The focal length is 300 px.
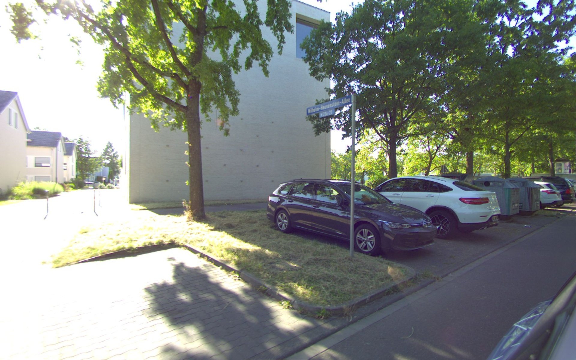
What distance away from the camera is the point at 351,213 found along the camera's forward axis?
6.32m

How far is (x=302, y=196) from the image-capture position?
759cm

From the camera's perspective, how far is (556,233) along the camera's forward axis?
8507 mm

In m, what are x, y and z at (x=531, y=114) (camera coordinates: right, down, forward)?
(10.61, -2.58, 12.80)

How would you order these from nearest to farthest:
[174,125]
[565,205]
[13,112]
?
1. [174,125]
2. [565,205]
3. [13,112]

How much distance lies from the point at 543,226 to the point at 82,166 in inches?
3538

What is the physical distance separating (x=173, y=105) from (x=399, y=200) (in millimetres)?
6992

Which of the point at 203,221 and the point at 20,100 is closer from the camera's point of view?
the point at 203,221

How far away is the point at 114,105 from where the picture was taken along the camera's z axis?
1161cm

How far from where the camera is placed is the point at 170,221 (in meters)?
8.63

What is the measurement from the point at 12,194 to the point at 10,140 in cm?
647

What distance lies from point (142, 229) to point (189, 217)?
1583mm

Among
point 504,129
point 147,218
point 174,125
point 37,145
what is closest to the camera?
point 174,125

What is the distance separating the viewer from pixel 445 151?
39783mm

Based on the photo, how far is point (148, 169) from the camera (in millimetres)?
19192

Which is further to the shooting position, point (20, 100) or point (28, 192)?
point (20, 100)

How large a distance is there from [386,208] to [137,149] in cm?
1730

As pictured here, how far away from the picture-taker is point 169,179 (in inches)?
780

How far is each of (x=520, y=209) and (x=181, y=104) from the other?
1423 centimetres

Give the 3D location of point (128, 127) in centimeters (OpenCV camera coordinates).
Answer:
(-964, -294, 1850)

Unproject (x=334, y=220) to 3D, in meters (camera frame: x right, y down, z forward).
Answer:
(1.12, 0.96, 6.68)

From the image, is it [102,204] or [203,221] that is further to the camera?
[102,204]

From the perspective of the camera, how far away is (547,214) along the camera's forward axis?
1310 centimetres
